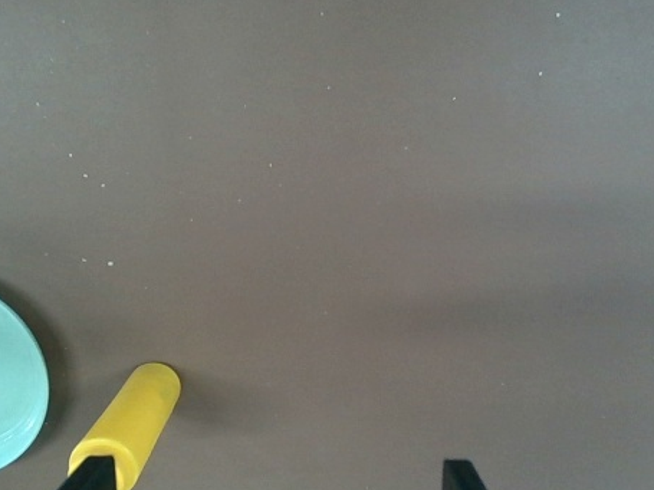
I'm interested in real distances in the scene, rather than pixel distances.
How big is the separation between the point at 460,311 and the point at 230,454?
0.254m

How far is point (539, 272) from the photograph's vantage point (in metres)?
0.489

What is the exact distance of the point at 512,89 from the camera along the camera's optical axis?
45.7 cm

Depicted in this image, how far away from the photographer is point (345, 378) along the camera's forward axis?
19.84 inches

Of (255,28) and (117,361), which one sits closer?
(255,28)

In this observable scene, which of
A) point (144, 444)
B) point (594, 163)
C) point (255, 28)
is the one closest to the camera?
point (144, 444)

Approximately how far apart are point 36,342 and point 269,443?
22.6 centimetres

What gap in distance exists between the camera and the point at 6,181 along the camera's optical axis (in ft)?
1.516

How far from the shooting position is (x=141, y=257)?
47.8cm

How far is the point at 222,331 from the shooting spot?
49.3 centimetres

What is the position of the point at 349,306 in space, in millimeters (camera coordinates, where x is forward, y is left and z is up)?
(490, -20, -55)

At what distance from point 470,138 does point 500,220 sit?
7.5cm

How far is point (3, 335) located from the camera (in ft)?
1.580

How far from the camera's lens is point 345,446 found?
1.701 ft

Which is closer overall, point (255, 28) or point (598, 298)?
point (255, 28)

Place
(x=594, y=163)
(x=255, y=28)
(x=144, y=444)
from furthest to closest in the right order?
(x=594, y=163), (x=255, y=28), (x=144, y=444)

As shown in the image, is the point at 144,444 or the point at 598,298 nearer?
the point at 144,444

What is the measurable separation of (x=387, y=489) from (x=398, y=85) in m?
0.374

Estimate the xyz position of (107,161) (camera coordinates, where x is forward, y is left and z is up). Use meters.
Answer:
(0.461, 0.182, 0.069)

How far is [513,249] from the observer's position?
48.4 centimetres

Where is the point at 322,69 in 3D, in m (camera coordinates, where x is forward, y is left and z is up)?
(0.450, 0.003, 0.140)

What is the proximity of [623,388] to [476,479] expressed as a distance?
0.458m

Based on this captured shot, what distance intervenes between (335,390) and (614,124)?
330 mm
